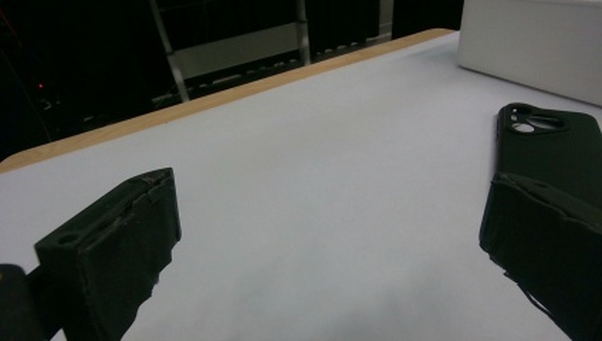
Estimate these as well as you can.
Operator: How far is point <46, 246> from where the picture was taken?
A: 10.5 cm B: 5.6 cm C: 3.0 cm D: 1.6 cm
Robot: B
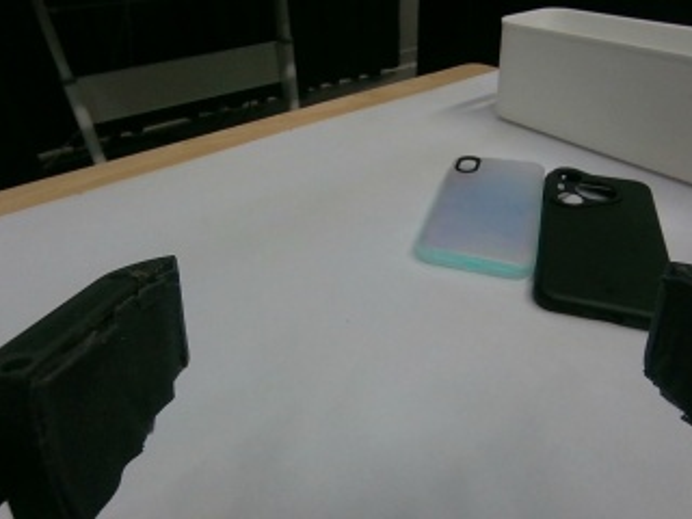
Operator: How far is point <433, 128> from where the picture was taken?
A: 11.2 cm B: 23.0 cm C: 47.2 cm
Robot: C
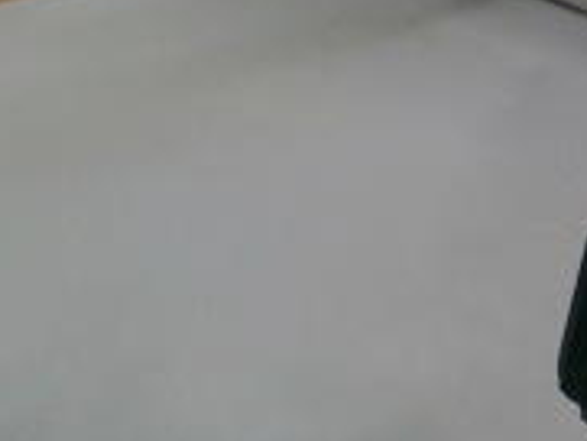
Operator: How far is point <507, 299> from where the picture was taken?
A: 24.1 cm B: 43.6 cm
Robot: A
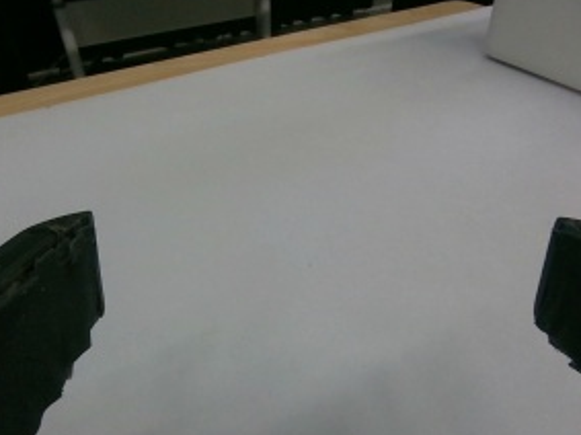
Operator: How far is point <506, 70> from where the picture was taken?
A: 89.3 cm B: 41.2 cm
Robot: B
